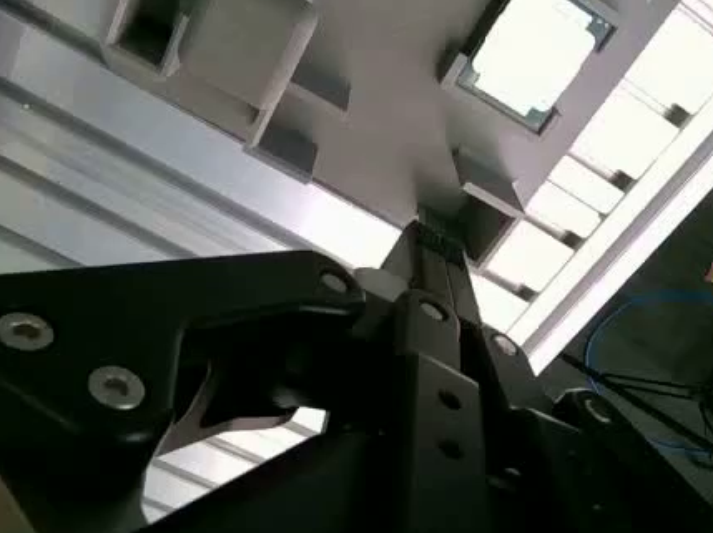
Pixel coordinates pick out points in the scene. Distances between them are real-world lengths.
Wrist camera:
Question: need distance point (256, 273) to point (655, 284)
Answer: about 1383 mm

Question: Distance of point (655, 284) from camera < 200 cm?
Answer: yes

